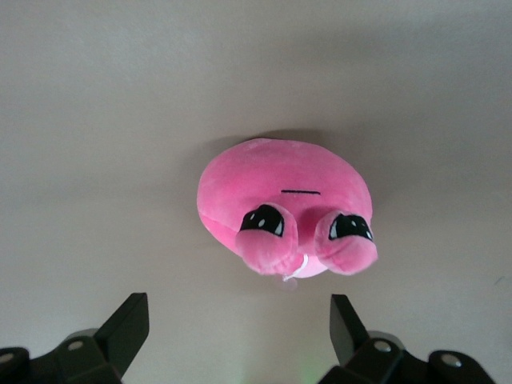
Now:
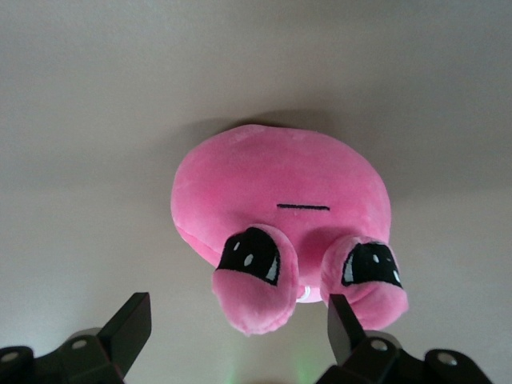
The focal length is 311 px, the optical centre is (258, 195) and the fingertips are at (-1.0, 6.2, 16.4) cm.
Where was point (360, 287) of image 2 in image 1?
[341, 240]
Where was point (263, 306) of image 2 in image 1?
[272, 249]
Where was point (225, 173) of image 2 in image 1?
[242, 170]
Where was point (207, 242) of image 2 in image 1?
[228, 223]
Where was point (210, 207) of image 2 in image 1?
[231, 195]
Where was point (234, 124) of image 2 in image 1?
[246, 138]
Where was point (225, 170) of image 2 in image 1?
[241, 168]
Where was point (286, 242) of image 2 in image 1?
[288, 213]
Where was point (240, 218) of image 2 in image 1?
[254, 202]
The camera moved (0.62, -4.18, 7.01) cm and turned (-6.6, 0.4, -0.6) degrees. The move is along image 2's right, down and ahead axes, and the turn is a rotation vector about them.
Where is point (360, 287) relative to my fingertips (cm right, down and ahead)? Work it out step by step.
Match in image 1: (341, 240)
Lens distortion: small
Without the rotation = (341, 240) rotated by (6.6, -0.4, 0.6) degrees = (338, 205)
Shift in y = 205 − 287 = -82 px
Pixels from centre = 205 − 195 = 10 px
Depth = (focal length × move down − pixels from centre × move ahead) / shift = (311 × (-4.18) − 10 × 7.01) / (-82) = (-1299.98 − 70.1) / (-82) = -1370.08 / (-82) = 16.7 cm
Right of the camera = (x − centre x) × depth / focal length = (360 − 258) × 16.7 / 311 = 5.5 cm
Down from the camera = (y − centre y) × depth / focal length = (287 − 195) × 16.7 / 311 = 4.9 cm
Offset = (right, down, depth) − fingertips = (5.5, 4.9, 16.7) − (-1.0, 6.2, 16.4) = (6.5, -1.3, 0.3) cm
Would closing now pinch that exact spot? no
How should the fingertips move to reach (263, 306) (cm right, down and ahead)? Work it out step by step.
Match in image 1: (272, 249)
Lens distortion: small
Without the rotation = (272, 249) rotated by (6.6, -0.4, 0.6) degrees = (269, 213)
Shift in y = 213 − 306 = -93 px
Pixels from centre = 213 − 195 = 18 px
Depth = (focal length × move down − pixels from centre × move ahead) / shift = (311 × (-4.18) − 18 × 7.01) / (-93) = (-1299.98 − 126.18) / (-93) = -1426.16 / (-93) = 15.3 cm
Right of the camera = (x − centre x) × depth / focal length = (263 − 258) × 15.3 / 311 = 0.2 cm
Down from the camera = (y − centre y) × depth / focal length = (306 − 195) × 15.3 / 311 = 5.5 cm
Offset = (right, down, depth) − fingertips = (0.2, 5.5, 15.3) − (-1.0, 6.2, 16.4) = (1.2, -0.7, -1.1) cm
Would closing now pinch that exact spot? yes
